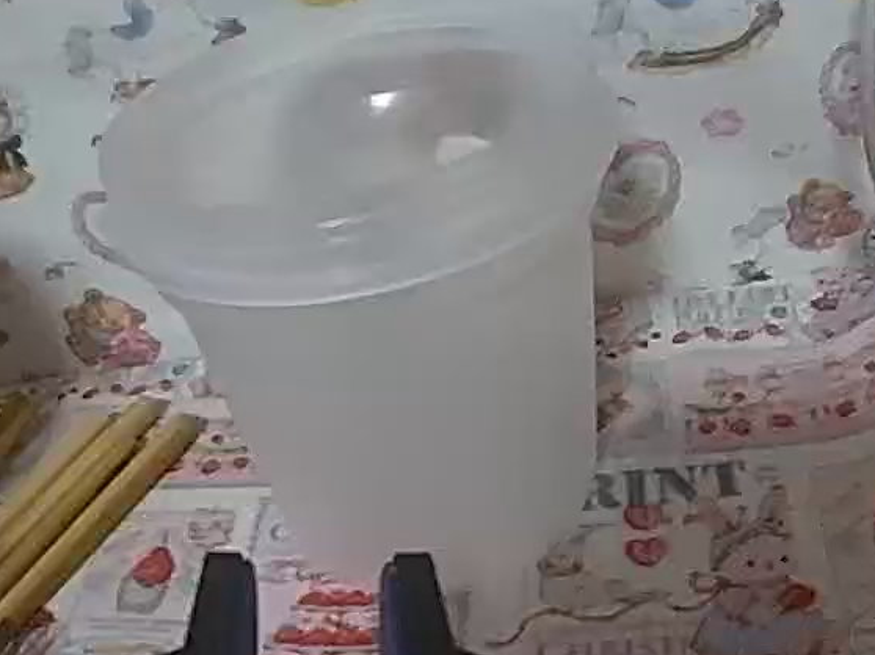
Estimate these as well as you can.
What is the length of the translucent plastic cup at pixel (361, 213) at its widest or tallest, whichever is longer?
about 12.3 centimetres
